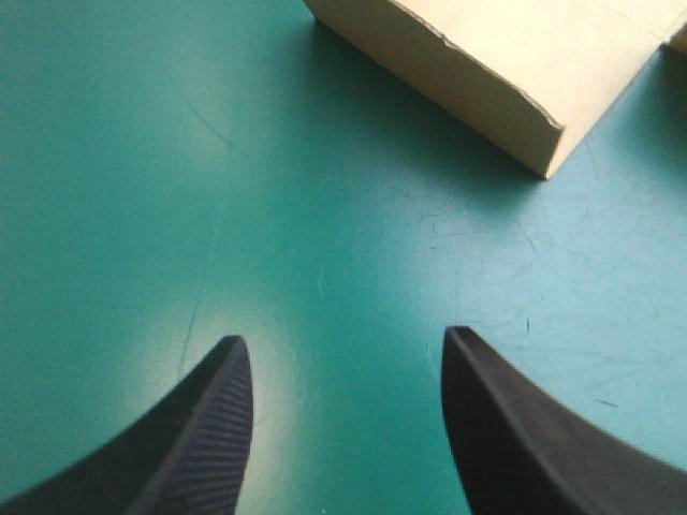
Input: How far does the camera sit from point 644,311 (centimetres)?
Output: 27.8
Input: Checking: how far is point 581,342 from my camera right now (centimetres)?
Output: 27.9
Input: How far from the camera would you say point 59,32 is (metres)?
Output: 0.380
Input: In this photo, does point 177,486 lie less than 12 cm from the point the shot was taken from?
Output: yes
